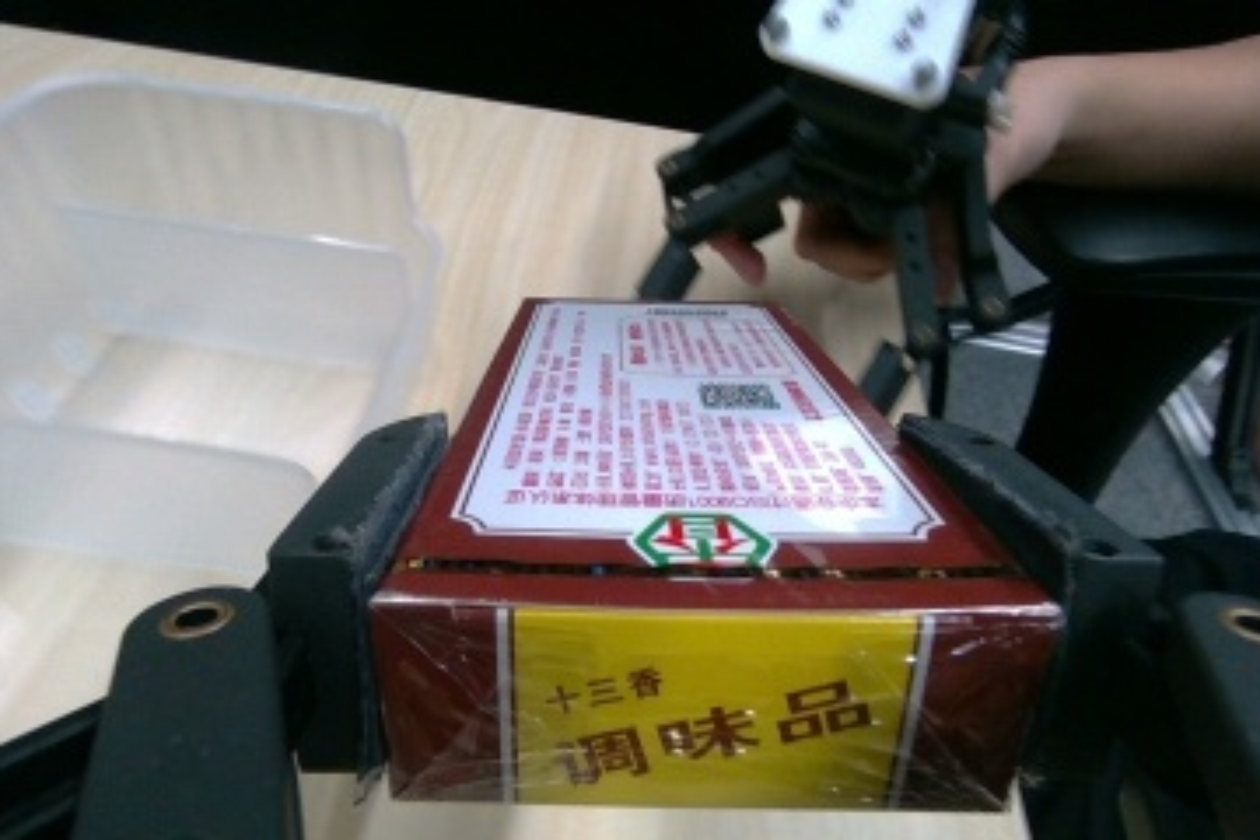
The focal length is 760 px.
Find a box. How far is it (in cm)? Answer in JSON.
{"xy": [701, 435], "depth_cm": 10.8}
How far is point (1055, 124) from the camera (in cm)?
33.8
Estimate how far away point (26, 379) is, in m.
0.271
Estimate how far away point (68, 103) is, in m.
0.268
